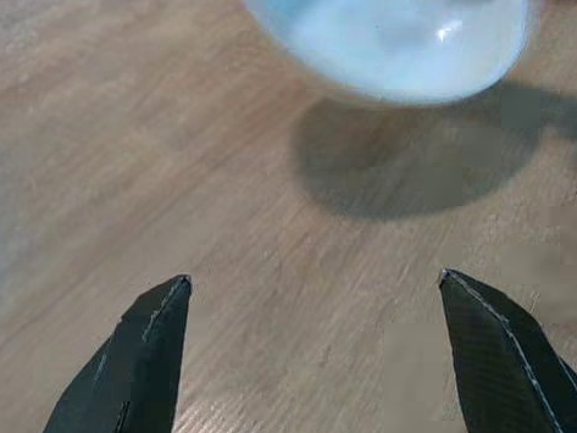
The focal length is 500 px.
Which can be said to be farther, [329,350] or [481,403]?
[329,350]

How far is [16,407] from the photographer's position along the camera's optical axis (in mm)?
192

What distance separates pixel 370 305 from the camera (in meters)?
0.221

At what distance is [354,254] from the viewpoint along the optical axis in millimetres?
240

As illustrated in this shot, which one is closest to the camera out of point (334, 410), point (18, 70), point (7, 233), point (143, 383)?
point (143, 383)

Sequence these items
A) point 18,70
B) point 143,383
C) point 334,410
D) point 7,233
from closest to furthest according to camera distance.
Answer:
point 143,383
point 334,410
point 7,233
point 18,70

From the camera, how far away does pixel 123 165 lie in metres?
0.290

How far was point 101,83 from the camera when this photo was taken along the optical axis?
0.357m

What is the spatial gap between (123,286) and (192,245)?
0.038 metres

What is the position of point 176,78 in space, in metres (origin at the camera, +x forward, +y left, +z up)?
(0.359, 0.081, 0.100)

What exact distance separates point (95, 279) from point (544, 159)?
249 mm

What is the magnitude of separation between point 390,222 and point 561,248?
0.266ft

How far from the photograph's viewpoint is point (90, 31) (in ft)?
1.381

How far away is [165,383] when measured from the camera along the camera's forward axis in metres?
0.087

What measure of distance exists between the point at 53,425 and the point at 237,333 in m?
0.149

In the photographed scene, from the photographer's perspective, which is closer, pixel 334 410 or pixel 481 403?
pixel 481 403

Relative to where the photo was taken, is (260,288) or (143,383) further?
(260,288)

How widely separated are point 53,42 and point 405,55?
294 millimetres

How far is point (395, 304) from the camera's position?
222mm

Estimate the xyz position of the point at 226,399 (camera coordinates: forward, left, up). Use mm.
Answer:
(193, 24, -72)

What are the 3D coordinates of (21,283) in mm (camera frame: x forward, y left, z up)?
(231, 127, -32)

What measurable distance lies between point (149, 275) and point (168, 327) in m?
0.152

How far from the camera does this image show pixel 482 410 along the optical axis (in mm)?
89
